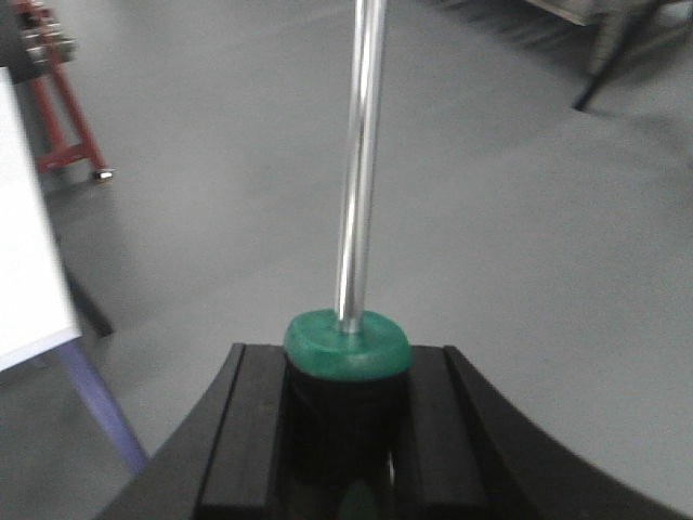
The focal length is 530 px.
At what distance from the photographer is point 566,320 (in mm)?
1478

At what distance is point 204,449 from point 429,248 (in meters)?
1.622

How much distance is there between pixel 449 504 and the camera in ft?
0.236

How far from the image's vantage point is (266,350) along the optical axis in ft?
0.335

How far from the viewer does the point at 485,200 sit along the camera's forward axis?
181.0 centimetres

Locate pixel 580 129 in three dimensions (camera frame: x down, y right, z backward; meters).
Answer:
(-0.422, 0.883, -2.048)

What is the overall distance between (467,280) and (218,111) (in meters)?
1.278

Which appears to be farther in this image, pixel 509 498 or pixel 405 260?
pixel 405 260

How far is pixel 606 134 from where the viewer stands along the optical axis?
79.54 inches

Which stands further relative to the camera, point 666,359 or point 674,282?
point 674,282

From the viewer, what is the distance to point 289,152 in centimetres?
203.6

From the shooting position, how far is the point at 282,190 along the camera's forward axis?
6.199 feet

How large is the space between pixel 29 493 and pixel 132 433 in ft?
1.893

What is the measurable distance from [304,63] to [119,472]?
185.0 centimetres

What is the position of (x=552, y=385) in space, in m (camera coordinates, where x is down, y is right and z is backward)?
(0.362, 0.514, -1.354)

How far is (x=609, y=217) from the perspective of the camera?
173.4cm

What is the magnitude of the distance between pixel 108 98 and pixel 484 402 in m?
2.521

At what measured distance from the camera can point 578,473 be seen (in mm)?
70

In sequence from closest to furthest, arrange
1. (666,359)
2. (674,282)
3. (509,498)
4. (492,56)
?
(509,498) → (666,359) → (674,282) → (492,56)

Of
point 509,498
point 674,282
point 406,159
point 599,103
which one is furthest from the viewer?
point 599,103

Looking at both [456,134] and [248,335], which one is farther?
[456,134]

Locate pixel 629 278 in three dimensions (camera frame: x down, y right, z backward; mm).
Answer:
(110, 814, -1563)

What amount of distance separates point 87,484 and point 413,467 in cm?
144.5
